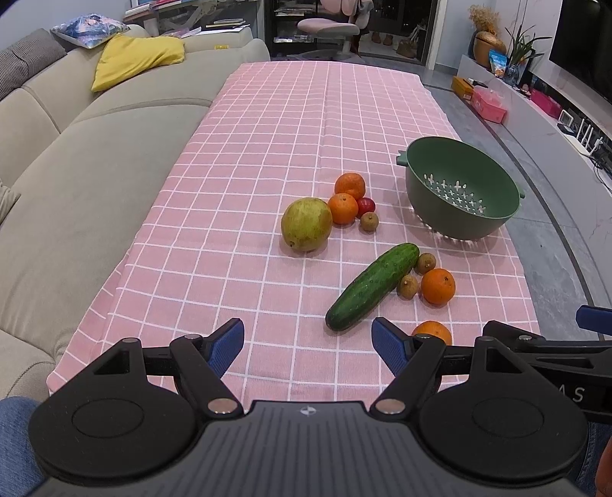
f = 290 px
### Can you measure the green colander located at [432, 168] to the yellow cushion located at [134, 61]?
approximately 128.5 centimeters

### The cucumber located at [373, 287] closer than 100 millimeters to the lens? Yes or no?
no

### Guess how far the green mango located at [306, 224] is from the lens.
approximately 31.4 centimeters

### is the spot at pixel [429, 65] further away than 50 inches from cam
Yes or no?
yes

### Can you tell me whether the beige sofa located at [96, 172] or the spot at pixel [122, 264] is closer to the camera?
the spot at pixel [122, 264]

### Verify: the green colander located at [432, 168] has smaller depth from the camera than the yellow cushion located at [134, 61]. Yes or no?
yes

